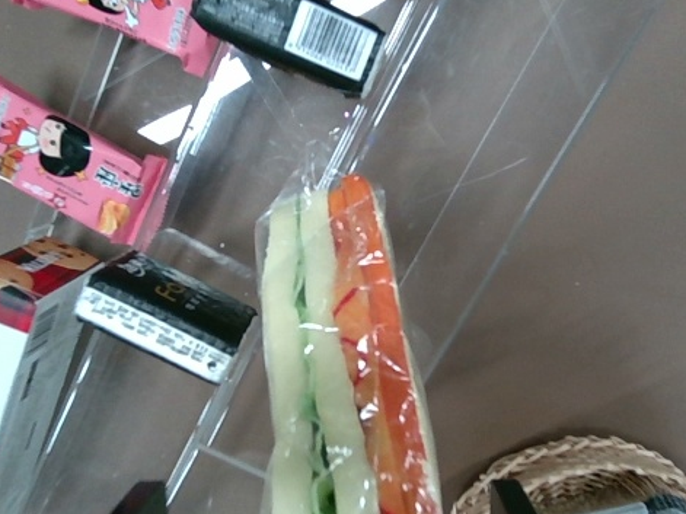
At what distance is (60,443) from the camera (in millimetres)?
432

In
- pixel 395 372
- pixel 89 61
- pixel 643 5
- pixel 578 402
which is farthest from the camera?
pixel 578 402

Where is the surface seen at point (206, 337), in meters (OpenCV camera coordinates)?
(-0.063, 0.037, 0.259)

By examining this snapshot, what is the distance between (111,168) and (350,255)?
18.3cm

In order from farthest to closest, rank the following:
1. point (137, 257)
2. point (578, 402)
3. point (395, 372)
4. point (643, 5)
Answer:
point (578, 402)
point (643, 5)
point (137, 257)
point (395, 372)

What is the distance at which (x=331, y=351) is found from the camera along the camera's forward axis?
0.19m

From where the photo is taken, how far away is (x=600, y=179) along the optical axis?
0.37 metres

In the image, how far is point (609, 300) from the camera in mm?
386

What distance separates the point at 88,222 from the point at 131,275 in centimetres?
8.3

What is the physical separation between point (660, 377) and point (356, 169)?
0.27 meters

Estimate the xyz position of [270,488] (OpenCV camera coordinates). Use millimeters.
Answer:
(-23, 73, 173)

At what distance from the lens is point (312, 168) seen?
0.38 meters

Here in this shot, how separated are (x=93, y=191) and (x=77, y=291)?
0.06 m

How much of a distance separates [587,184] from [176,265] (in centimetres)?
28.4

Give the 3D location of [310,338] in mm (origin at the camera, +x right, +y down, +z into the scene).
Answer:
(-11, 28, 193)

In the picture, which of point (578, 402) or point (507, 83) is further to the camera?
point (578, 402)

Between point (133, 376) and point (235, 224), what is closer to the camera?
point (235, 224)

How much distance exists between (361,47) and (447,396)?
0.897 ft

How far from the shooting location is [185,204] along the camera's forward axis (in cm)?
38.7

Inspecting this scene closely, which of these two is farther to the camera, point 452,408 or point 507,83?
point 452,408

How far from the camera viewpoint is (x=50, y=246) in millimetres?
353

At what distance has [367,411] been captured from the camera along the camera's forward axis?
17.8cm

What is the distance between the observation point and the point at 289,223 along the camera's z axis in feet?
0.71
